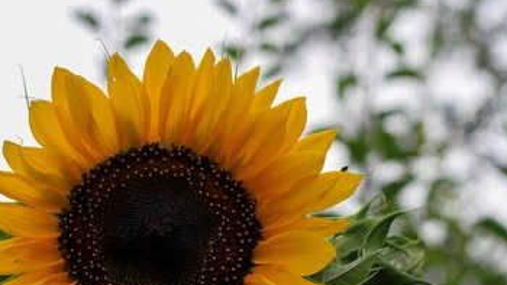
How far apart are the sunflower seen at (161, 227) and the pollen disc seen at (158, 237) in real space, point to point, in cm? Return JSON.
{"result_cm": 0.5}

